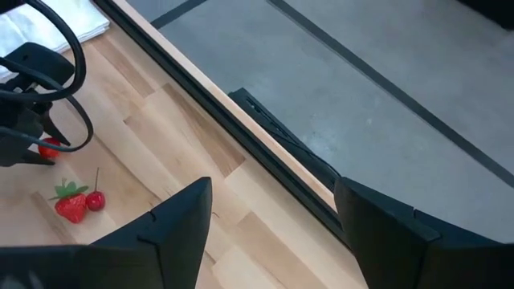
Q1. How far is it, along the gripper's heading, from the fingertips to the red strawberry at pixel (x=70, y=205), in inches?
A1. Roughly 6.1 in.

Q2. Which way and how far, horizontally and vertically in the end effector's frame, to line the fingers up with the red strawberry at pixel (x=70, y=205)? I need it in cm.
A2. It's 22.4 cm left and 11.6 cm down.

